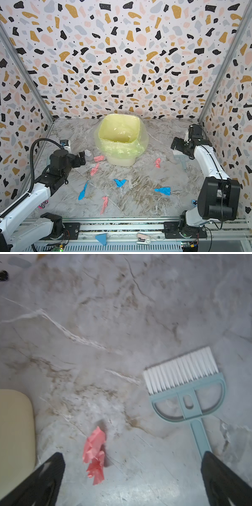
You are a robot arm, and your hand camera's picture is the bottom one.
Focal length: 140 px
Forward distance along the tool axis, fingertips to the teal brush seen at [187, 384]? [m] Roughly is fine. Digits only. 0.12
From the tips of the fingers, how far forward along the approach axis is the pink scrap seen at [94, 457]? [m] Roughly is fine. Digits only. 0.09
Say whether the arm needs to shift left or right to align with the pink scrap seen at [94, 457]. left
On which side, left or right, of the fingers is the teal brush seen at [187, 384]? right
